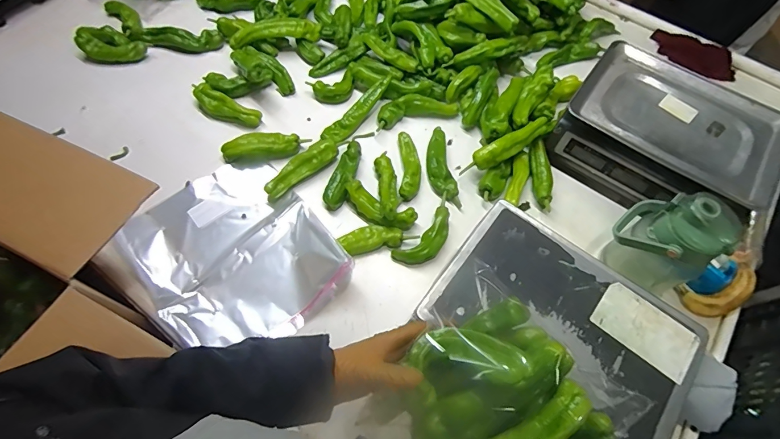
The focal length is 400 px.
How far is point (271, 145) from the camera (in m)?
0.725
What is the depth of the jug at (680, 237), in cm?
59.4
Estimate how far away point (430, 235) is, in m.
0.668
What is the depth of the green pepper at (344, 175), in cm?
74.1
